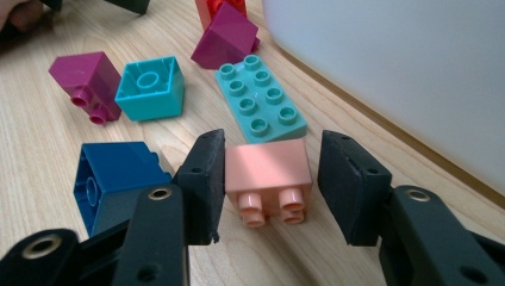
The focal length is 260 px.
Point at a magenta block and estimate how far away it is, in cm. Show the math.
Location: (88, 81)
Endpoints: (70, 55), (118, 115)
Apparent span = sqrt((118 - 70)**2 + (115 - 55)**2) = 77 px
Actual span ~ 4.5 cm
Distance = focal length * actual span / apparent span = 260 * 4.5 / 77 = 15.2 cm
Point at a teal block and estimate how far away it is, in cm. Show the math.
Location: (149, 88)
Endpoints: (145, 60), (153, 119)
Apparent span = sqrt((153 - 145)**2 + (119 - 60)**2) = 60 px
Actual span ~ 3.7 cm
Distance = focal length * actual span / apparent span = 260 * 3.7 / 60 = 16.0 cm
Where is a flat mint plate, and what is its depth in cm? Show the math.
Location: (260, 101)
Endpoints: (233, 115), (282, 90)
Apparent span = sqrt((282 - 233)**2 + (115 - 90)**2) = 55 px
Actual span ~ 3.0 cm
Distance = focal length * actual span / apparent span = 260 * 3.0 / 55 = 14.2 cm
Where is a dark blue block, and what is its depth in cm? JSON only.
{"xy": [116, 179], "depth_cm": 10.7}
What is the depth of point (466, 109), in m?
0.09
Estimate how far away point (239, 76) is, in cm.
15.9
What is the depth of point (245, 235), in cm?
11.4
